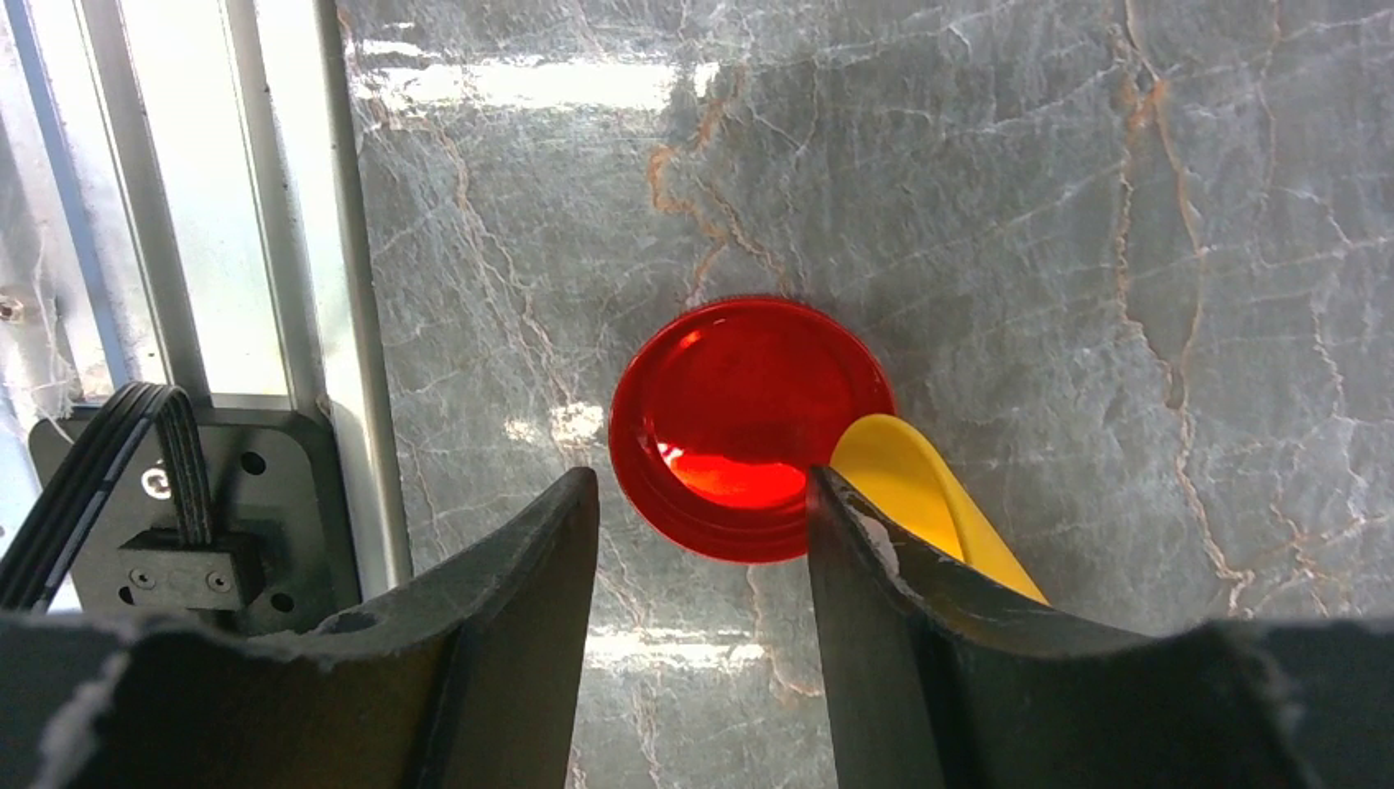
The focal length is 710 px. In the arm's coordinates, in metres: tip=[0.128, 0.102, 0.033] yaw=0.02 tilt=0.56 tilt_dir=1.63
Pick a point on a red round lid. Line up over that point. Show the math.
Red round lid: at (747, 385)
Spot straight below the gripper: (701, 444)
Gap right in the picture ~ 0.010 m
Gap up in the picture ~ 0.015 m
Picture right, in the arm's axes = (cos(yaw), sin(yaw)) = (cos(0.02), sin(0.02)) = (1.000, 0.020)
Picture up, in the arm's axes = (-sin(yaw), cos(yaw)) = (-0.020, 1.000)
Move = gap right * picture right + gap up * picture up = 0.010 * (1.000, 0.020) + 0.015 * (-0.020, 1.000) = (0.010, 0.015) m
Target = tip + move = (0.128, 0.102) + (0.010, 0.015) = (0.138, 0.117) m
Distance to move = sqrt(0.010**2 + 0.015**2) = 0.018 m
Already lined up (within 0.02 m)? 0.018 < 0.02, so yes
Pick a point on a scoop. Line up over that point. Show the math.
Scoop: at (888, 461)
Spot straight below the gripper: (701, 444)
Gap right in the picture ~ 0.040 m
Gap up in the picture ~ 0.004 m
Picture right, in the arm's axes = (cos(yaw), sin(yaw)) = (cos(0.02), sin(0.02)) = (1.000, 0.020)
Picture up, in the arm's axes = (-sin(yaw), cos(yaw)) = (-0.020, 1.000)
Move = gap right * picture right + gap up * picture up = 0.040 * (1.000, 0.020) + 0.004 * (-0.020, 1.000) = (0.040, 0.005) m
Target = tip + move = (0.128, 0.102) + (0.040, 0.005) = (0.168, 0.107) m
Distance to move = sqrt(0.040**2 + 0.005**2) = 0.040 m
Already lined up (within 0.02 m)? 0.040 >= 0.02, so no
